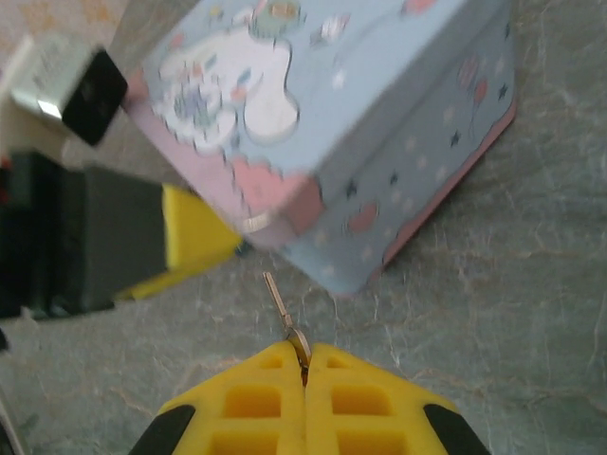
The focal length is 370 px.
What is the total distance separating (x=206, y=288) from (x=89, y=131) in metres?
0.133

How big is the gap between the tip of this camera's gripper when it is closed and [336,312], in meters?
0.107

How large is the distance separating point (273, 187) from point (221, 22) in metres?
0.120

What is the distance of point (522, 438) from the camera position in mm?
134

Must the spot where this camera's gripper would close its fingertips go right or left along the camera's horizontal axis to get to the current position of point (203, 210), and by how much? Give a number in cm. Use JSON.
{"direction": "left", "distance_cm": 4.6}

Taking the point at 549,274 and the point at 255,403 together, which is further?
the point at 549,274

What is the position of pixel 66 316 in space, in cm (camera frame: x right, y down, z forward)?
(-9.6, 3.7, 14.6)

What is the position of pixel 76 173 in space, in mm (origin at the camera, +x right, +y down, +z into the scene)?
(-97, -21, 155)

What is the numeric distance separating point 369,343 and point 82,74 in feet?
0.606

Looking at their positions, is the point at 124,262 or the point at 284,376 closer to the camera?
the point at 284,376

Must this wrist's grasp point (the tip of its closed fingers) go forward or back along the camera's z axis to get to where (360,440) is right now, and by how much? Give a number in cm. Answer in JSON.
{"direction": "back", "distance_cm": 3.4}

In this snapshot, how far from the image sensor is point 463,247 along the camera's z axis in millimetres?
167

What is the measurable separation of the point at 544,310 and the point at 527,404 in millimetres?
35

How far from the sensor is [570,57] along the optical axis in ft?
0.536

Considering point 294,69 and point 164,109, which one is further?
point 164,109

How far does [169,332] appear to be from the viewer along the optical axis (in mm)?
285

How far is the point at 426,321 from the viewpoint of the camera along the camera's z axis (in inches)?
6.61

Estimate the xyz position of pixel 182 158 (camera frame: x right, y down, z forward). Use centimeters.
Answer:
(-5.0, -2.6, 14.7)

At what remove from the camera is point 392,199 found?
5.62 inches

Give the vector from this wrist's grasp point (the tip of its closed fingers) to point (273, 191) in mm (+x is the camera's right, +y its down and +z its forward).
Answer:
(-11, -45, 20)

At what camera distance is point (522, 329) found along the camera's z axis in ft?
0.473

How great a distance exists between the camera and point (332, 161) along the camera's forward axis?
113 millimetres

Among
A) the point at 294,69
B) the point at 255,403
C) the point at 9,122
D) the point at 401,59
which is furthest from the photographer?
the point at 9,122

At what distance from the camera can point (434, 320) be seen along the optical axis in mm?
166

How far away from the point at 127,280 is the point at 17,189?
5.4 cm

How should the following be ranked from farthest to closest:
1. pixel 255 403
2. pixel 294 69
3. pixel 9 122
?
1. pixel 9 122
2. pixel 294 69
3. pixel 255 403

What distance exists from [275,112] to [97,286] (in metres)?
0.097
